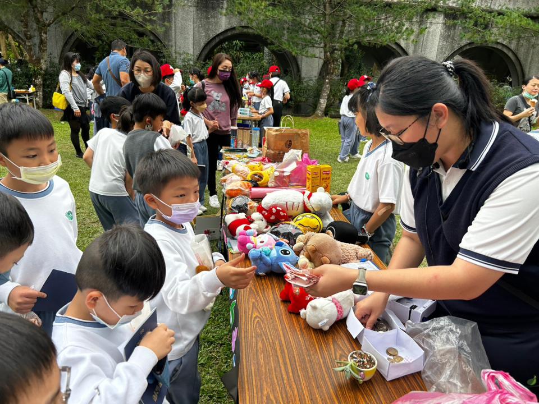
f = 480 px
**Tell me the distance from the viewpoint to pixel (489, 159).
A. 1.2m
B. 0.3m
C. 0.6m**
A

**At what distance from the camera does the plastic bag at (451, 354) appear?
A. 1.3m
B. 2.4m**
A

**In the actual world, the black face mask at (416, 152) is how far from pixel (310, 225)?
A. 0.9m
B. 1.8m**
A

